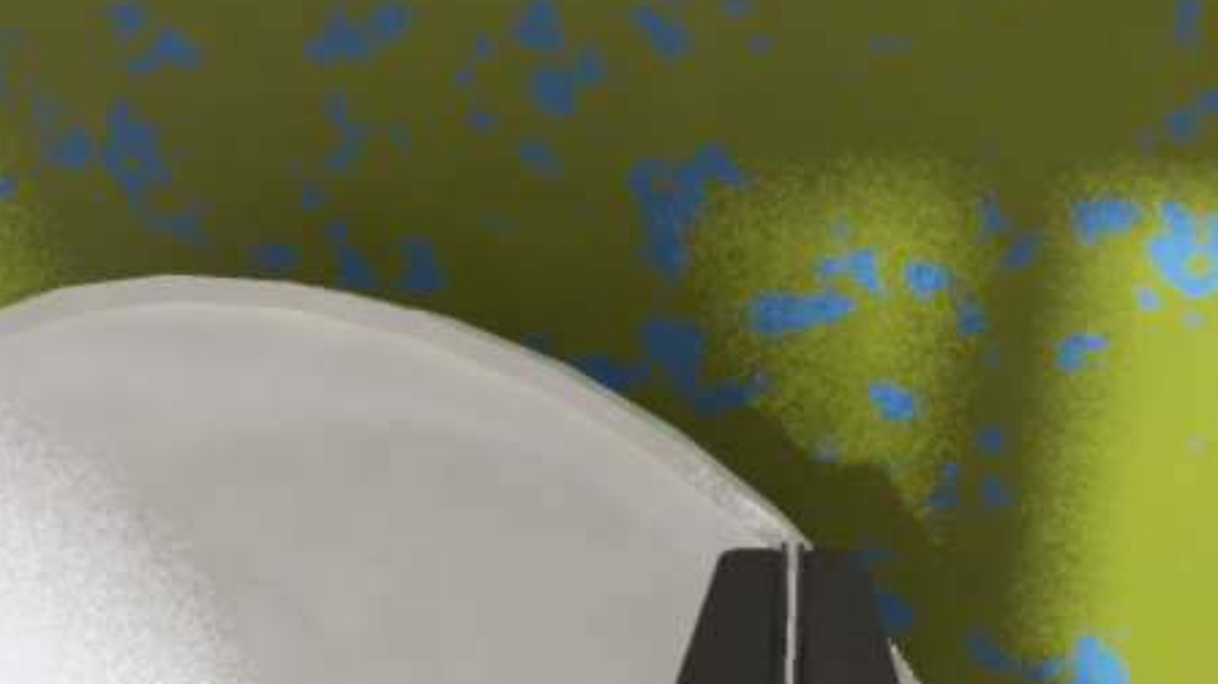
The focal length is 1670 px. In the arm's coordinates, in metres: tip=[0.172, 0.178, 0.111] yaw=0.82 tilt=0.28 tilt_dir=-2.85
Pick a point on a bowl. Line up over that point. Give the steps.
Bowl: at (328, 606)
Going straight down, the gripper lands at: (887, 367)
Error right in the picture ≈ -0.075 m
Error up in the picture ≈ -0.046 m
Picture right, in the arm's axes = (cos(yaw), sin(yaw)) = (cos(0.82), sin(0.82)) = (0.682, 0.731)
Picture up, in the arm's axes = (-sin(yaw), cos(yaw)) = (-0.731, 0.682)
Move = error right * picture right + error up * picture up = -0.075 * (0.682, 0.731) + (-0.046) * (-0.731, 0.682) = (-0.018, -0.086) m
Goal = tip + move = (0.172, 0.178) + (-0.018, -0.086) = (0.154, 0.092) m
Length of the move = sqrt((-0.018)^2 + (-0.086)^2) = 0.088 m
Lined up already (within 0.02 m)? 0.088 >= 0.02, so no
